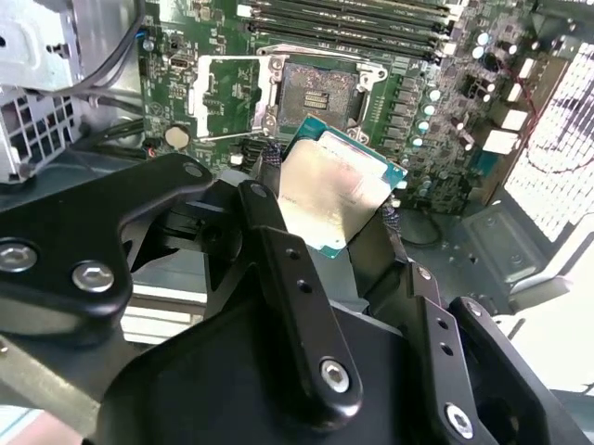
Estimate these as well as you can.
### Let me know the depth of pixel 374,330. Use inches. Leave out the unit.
3.5

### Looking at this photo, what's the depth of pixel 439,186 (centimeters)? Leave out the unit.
34.5

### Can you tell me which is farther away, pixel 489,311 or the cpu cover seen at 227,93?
cpu cover seen at 227,93

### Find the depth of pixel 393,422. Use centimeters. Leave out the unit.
6.8

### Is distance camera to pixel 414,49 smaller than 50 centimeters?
Yes

